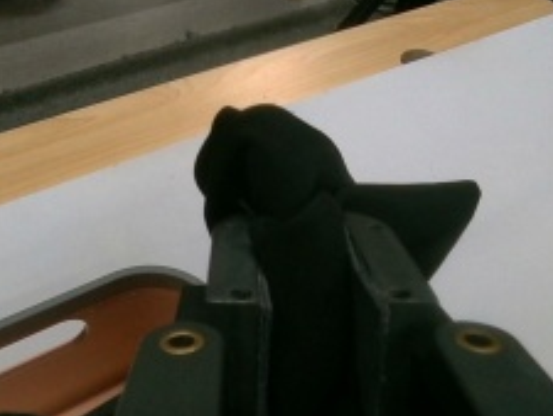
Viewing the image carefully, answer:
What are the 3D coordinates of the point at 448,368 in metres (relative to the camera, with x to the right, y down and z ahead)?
(0.021, 0.020, 0.067)

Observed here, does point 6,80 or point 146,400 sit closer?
point 146,400

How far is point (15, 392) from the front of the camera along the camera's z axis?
24.7 centimetres

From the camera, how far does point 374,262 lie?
9.0 centimetres

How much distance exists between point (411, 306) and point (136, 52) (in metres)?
1.559

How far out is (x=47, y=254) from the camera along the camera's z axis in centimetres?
34.4

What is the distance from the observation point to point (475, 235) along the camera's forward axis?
40.1 cm

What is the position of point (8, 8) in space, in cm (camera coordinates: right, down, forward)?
(-80.9, -60.1, 157.5)

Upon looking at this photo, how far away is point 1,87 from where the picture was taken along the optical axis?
4.424 feet

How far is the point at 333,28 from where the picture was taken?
170.6 centimetres

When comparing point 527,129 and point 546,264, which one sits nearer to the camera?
point 546,264

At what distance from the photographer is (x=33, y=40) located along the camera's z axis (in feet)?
4.876

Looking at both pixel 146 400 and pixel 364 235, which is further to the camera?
pixel 364 235

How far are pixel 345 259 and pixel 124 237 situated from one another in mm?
291

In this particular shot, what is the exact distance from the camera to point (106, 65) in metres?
1.459

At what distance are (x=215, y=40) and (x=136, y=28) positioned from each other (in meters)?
0.237

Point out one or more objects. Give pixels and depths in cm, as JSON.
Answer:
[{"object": "bin", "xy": [104, 363], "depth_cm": 26.8}]

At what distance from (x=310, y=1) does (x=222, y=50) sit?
0.397 meters
